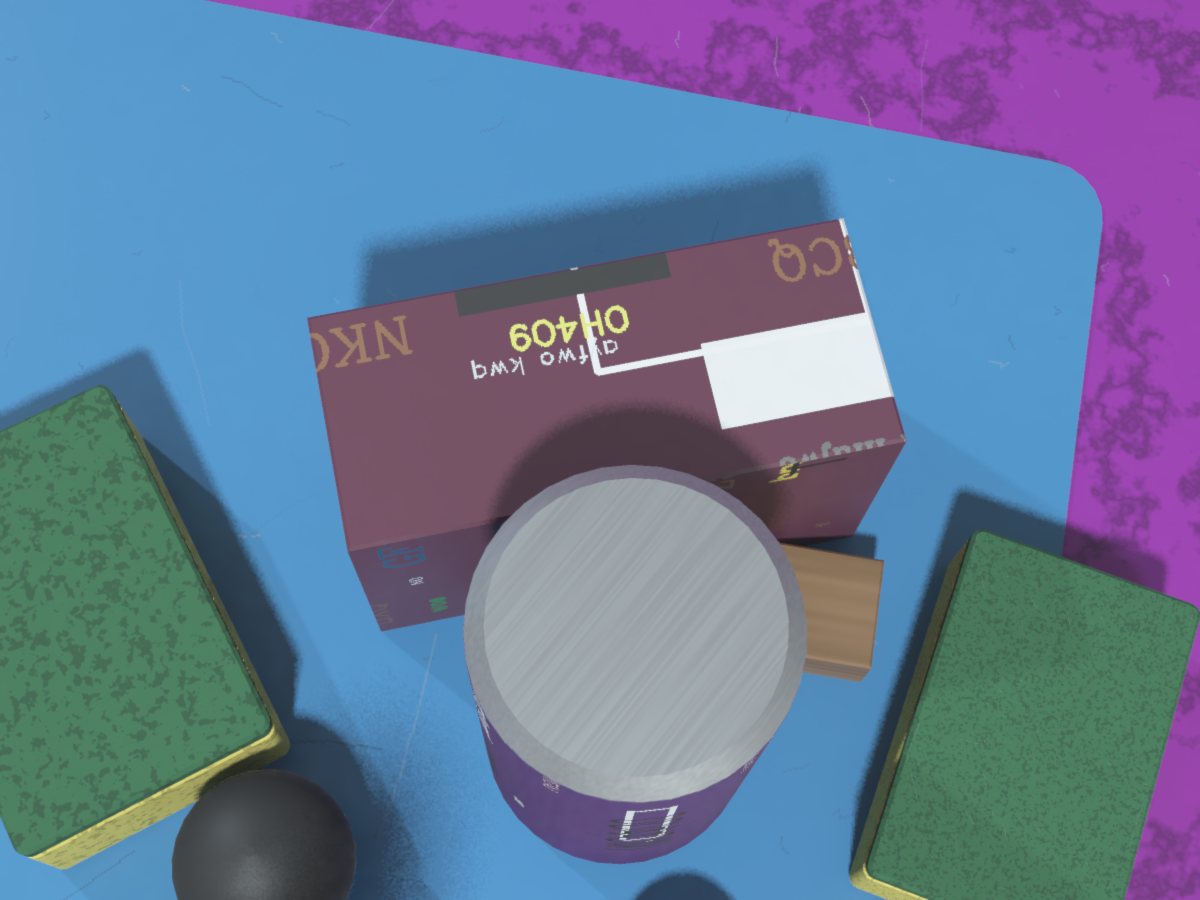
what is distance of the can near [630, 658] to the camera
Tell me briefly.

Looks like 33.5 cm.

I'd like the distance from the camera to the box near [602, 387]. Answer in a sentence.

I'd say 39.8 cm.

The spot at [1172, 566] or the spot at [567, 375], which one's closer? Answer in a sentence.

That would be the spot at [567, 375].

